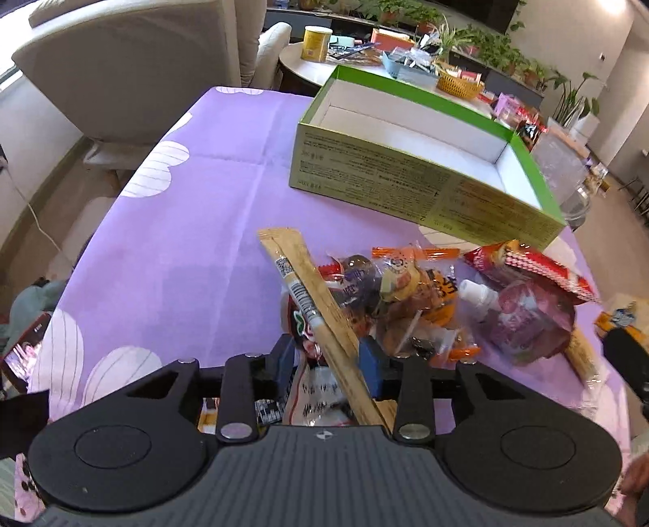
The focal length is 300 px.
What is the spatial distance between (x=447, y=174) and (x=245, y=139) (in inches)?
8.62

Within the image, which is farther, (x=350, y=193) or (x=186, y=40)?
(x=186, y=40)

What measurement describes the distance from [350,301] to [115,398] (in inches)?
5.97

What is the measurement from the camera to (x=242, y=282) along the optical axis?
8.39 inches

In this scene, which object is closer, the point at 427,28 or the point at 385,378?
the point at 385,378

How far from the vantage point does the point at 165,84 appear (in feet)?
1.666

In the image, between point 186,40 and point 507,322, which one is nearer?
point 507,322

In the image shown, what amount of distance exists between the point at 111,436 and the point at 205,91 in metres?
0.706

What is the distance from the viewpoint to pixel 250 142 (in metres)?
0.311

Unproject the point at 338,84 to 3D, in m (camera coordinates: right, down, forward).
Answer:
(0.022, -0.259, 0.362)

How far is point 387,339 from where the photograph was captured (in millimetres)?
189

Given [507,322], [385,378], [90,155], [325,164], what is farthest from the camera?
[90,155]

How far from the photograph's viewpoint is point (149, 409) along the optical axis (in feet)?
0.198

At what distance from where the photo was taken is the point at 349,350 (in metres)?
0.147

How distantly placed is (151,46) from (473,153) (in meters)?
0.603

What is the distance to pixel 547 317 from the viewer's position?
0.563 feet

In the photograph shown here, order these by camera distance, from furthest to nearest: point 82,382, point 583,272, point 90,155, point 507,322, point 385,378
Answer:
1. point 90,155
2. point 583,272
3. point 507,322
4. point 82,382
5. point 385,378

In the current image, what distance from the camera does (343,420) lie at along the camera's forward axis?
15.7 cm

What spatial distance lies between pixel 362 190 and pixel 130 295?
214mm

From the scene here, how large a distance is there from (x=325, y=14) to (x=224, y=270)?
2.289 metres

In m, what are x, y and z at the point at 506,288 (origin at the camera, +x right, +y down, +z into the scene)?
(0.138, 0.012, 0.199)

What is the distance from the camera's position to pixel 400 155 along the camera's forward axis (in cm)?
23.0

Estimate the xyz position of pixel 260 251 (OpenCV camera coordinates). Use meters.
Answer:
(-0.048, -0.016, 0.231)
